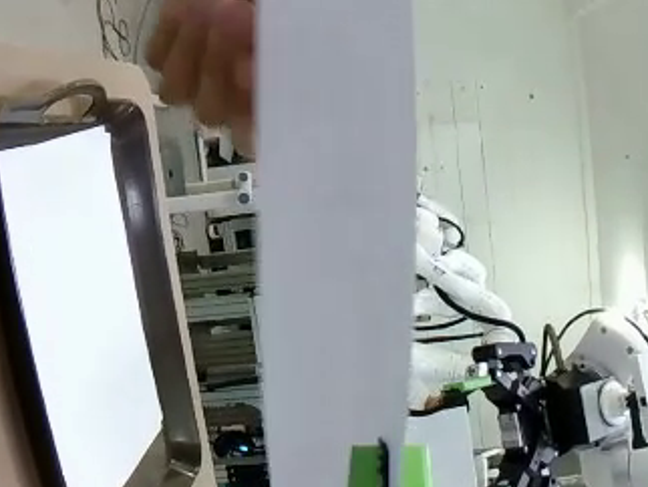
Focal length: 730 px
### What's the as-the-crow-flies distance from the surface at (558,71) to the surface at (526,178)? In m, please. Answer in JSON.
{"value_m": 0.80}

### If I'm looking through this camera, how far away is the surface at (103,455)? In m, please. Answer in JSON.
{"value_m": 0.57}

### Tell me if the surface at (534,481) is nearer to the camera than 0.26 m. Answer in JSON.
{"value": false}

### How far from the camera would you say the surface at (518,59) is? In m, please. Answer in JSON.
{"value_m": 4.90}

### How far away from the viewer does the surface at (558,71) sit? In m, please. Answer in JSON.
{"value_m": 4.88}

